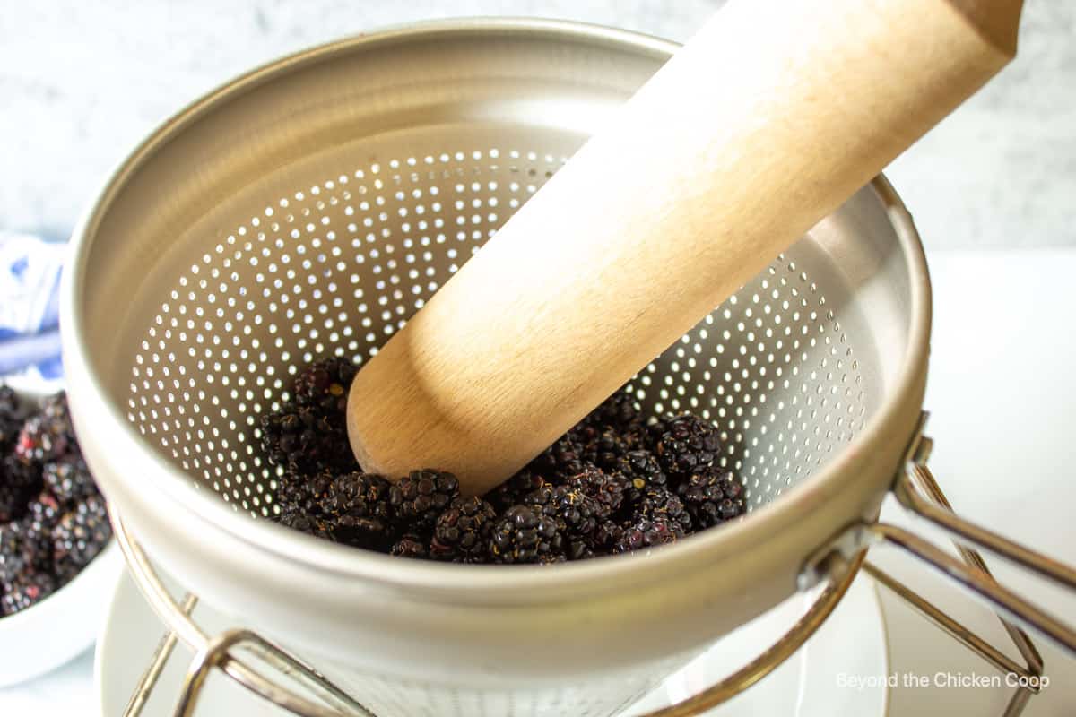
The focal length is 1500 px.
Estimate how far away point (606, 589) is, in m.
0.27
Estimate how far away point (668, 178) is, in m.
0.32
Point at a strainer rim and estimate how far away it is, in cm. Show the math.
Pixel: (455, 572)
Edge pixels: (61, 301), (894, 417)
Span in the image = √((894 - 61)² + (417 - 301)²) = 841 px
Physical span ≈ 16.1 cm
Distance from the camera = focal length × physical span / span in the image = 1500 × 16.1 / 841 = 28.7 cm
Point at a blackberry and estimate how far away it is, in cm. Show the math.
Pixel: (306, 440)
Edge pixels: (260, 426), (353, 456)
Span in the image = √((353 - 260)² + (456 - 426)²) = 98 px
Physical span ≈ 2.5 cm
Distance from the camera = focal length × physical span / span in the image = 1500 × 2.5 / 98 = 38.3 cm
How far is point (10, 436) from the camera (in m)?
0.50
